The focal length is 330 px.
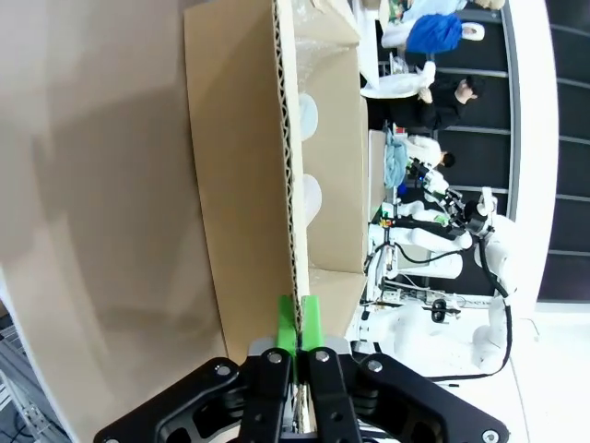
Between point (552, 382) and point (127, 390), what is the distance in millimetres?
4532

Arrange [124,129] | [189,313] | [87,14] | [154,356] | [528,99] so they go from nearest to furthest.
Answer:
1. [87,14]
2. [124,129]
3. [154,356]
4. [189,313]
5. [528,99]

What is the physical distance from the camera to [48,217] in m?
0.149

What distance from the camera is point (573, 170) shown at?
11.670 feet

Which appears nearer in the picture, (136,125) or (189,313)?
(136,125)

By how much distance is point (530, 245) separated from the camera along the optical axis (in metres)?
4.074

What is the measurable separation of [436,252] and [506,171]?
9.271 ft

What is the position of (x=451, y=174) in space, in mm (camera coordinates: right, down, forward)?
(2280, -749, 4472)

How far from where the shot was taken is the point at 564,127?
135.49 inches

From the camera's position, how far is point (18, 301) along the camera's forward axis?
0.428 feet

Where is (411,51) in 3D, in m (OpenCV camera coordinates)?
(1.098, -1.640, 2.711)

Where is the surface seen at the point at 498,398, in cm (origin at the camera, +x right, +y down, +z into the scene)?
(233.6, 196.7, 297.4)

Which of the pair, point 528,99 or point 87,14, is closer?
point 87,14

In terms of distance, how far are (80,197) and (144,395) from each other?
0.156m

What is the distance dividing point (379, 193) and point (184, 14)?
8.557 ft

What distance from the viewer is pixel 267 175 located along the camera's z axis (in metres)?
0.212

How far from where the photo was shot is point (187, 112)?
24.5 centimetres

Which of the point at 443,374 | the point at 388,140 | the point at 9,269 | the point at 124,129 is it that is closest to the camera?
the point at 9,269

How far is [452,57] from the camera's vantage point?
155.88 inches

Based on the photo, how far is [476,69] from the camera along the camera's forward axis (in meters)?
3.863

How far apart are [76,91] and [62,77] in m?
0.014

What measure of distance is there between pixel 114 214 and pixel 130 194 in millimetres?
19

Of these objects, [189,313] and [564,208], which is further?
[564,208]
